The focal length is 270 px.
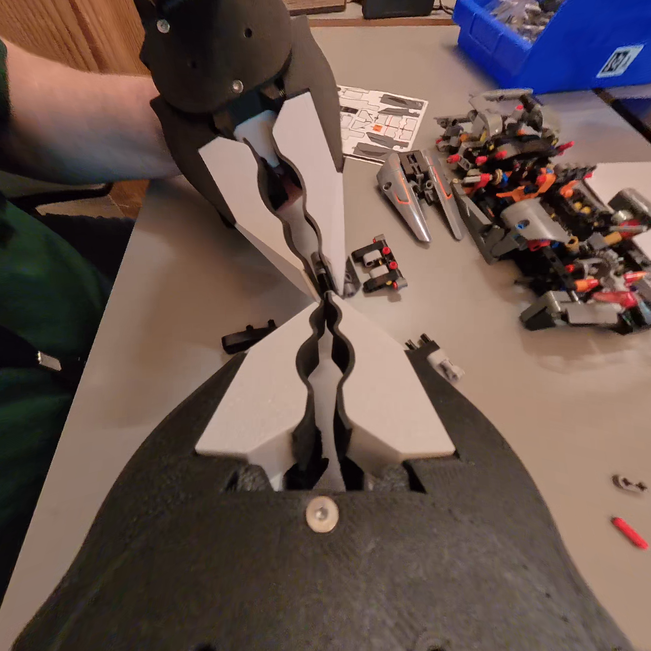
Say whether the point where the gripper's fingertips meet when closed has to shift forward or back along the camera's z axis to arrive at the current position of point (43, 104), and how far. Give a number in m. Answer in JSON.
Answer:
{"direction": "forward", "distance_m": 0.066}

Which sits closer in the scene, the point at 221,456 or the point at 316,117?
the point at 221,456

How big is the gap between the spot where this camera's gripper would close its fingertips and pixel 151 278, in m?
0.17

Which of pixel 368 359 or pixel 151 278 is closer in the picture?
pixel 368 359

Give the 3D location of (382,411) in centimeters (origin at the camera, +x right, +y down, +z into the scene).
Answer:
(1.5, 2.3, 7.3)

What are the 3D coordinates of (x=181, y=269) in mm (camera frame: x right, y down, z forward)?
(-122, -48, 233)

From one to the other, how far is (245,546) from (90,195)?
49.2 cm

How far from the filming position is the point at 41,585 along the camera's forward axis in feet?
0.45

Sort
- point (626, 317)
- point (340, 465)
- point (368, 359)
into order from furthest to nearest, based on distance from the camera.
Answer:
point (626, 317) → point (340, 465) → point (368, 359)

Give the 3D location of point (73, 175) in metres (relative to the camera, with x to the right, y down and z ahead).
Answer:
(-0.239, -0.143, 0.259)

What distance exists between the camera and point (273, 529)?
0.05m

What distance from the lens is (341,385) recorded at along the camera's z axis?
3.20 inches

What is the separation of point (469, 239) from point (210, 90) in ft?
0.74

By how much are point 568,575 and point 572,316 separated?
188mm

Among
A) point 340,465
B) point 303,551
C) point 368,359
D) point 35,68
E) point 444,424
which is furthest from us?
point 35,68

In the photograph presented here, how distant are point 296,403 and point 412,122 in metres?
0.41

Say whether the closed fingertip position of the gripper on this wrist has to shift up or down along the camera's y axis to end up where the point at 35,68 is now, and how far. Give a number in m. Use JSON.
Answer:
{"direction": "up", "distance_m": 0.189}

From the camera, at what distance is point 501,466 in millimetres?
61

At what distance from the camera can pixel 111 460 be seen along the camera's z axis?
165 millimetres

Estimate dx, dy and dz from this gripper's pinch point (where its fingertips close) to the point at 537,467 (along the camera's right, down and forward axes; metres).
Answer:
(0.128, 0.101, 0.013)

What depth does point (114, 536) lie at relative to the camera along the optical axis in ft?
0.16

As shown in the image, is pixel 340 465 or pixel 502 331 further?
pixel 502 331

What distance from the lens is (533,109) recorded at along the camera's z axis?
26.3 centimetres

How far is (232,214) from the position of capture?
148 mm

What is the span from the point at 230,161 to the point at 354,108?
307mm

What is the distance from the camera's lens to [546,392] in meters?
0.19

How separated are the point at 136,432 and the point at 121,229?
0.29 meters
